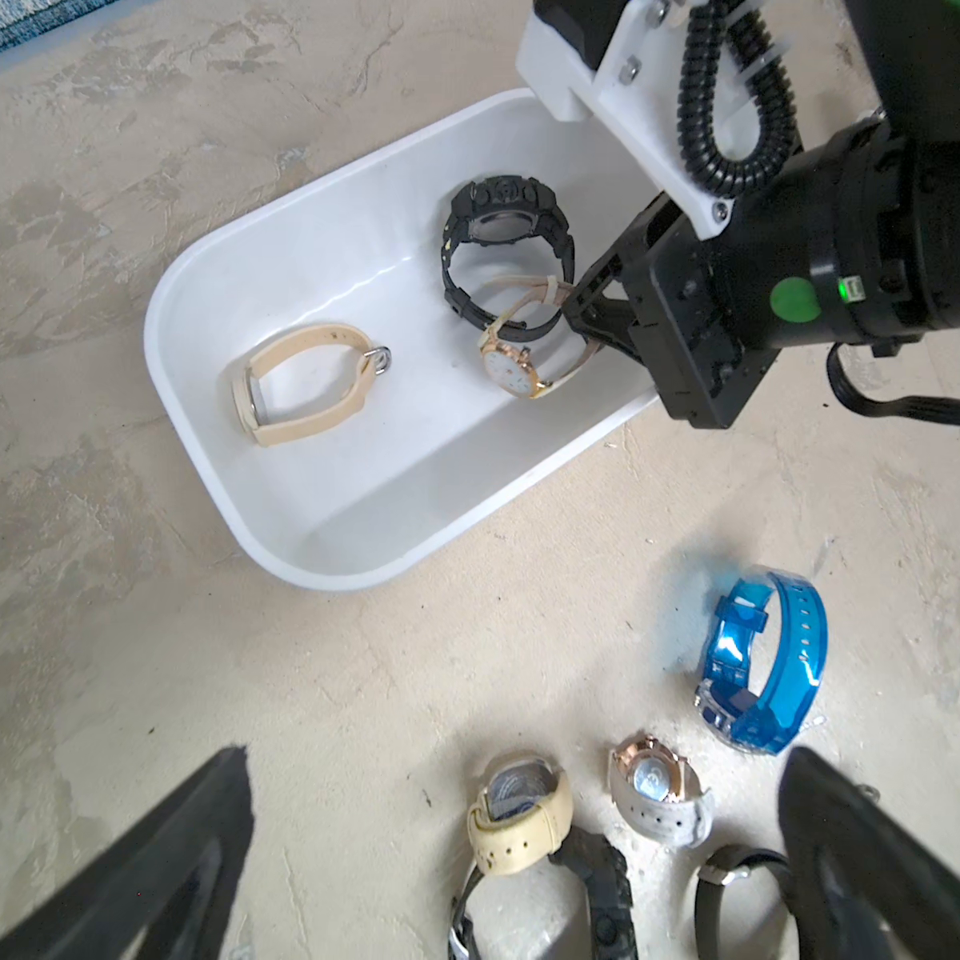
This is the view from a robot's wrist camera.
### From the fingertips, how far forward (along the gripper axis) is the black watch near 504,211?
9.8 inches

### Could you estimate how far the blue watch near 754,722 is from the fingertips of the gripper?
6.7 inches

### Must the end effector translate rightward to align with the tan watch near 328,334? Reply YES or NO.
NO

### wrist view, fingers at the black watch near 504,211, up or down?
up

### would 5 inches of forward travel leave the gripper short of the tan watch near 328,334
Reply YES or NO.
YES

### Is the white storage box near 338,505 beyond where the jaws end up after a 10 inches advance along their pointing direction? Reply YES or NO.
NO

### Which way is the white storage box from the gripper, left or right?
left

